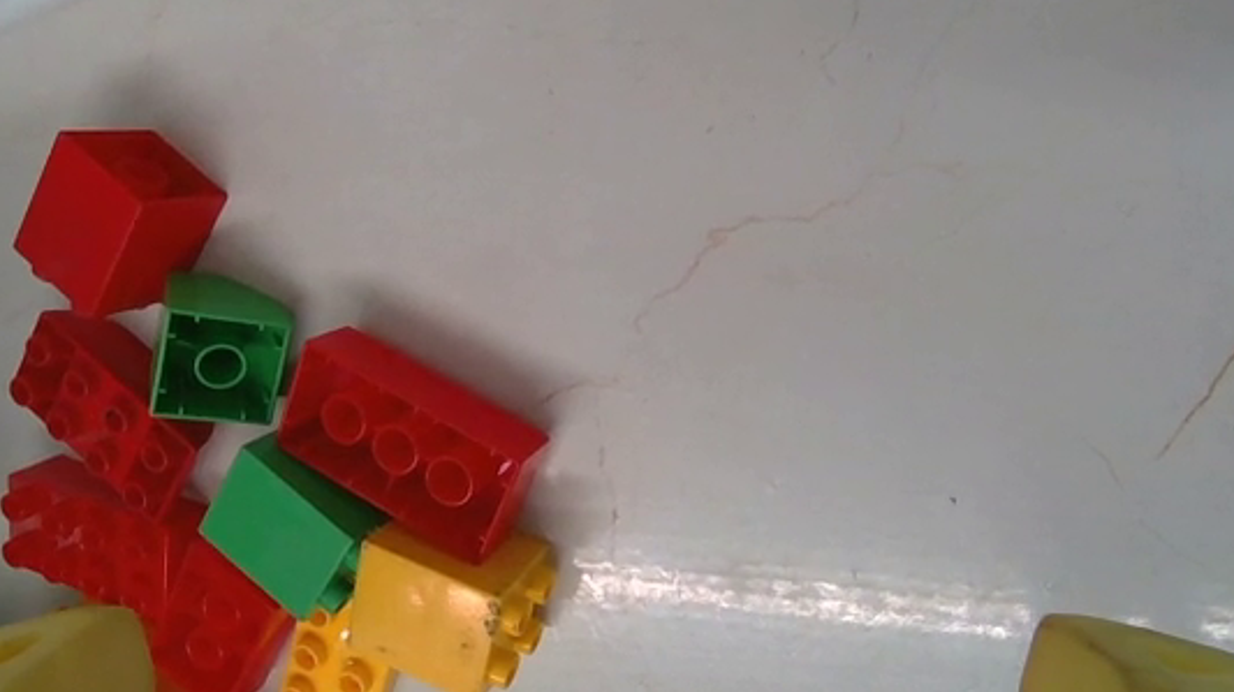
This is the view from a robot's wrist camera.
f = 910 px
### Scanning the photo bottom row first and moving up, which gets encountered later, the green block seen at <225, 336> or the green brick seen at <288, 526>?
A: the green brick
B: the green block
B

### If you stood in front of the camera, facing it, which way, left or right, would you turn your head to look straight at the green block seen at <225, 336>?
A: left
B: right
B

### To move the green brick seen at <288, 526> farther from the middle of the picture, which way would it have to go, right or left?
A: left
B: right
A

